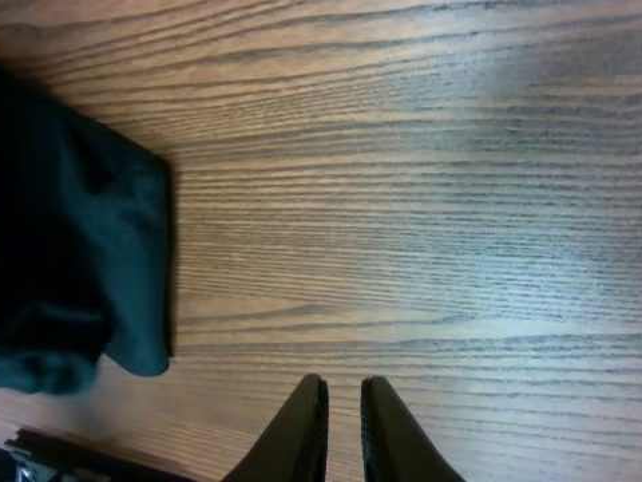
The camera sees the spot at pixel [110, 457] at a depth of 44.2 cm.
Measured from the camera, the spot at pixel [187, 161] is 21.7 cm away.
The camera sees the spot at pixel [438, 137] at a depth of 16.2 cm.
Between the spot at pixel [187, 161] and the spot at pixel [142, 143], the distance is 2.8 cm.
The picture puts the spot at pixel [308, 118] at a depth of 18.0 cm.
The camera's distance to the spot at pixel [142, 143] comes out to 22.4 cm.
The distance of the spot at pixel [626, 115] from the spot at pixel [438, 137] is about 6.1 cm.
The camera is separated from the spot at pixel [474, 178] by 16.4 cm.
